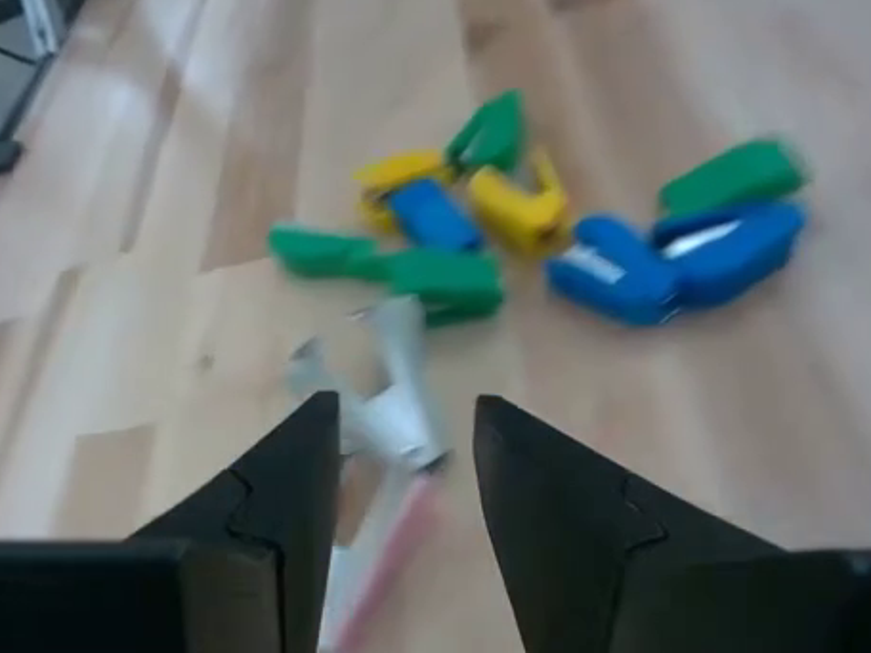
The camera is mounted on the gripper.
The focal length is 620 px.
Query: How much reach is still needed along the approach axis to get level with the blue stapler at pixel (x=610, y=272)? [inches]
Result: About 3.5 in, forward only.
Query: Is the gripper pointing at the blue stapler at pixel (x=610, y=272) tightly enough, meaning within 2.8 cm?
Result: No
